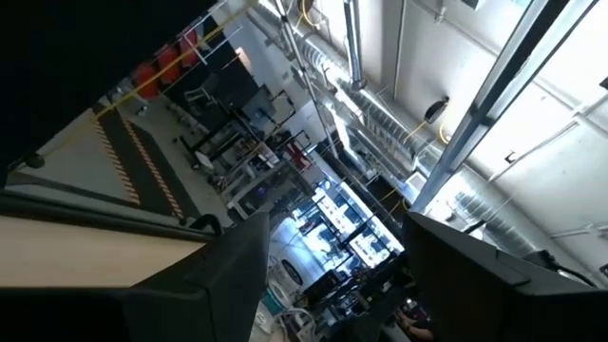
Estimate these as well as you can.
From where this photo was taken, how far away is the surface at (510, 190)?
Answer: It's about 8.0 ft away.
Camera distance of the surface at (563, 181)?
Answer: The camera is 6.5 ft from the surface at (563, 181).
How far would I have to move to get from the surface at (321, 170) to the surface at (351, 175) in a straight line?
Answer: About 1.3 ft, straight-line.
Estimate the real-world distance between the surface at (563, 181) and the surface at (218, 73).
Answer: Approximately 11.3 ft.
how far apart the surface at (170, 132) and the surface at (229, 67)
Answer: About 3.4 ft apart.
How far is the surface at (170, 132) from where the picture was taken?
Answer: Maybe 12.0 ft.
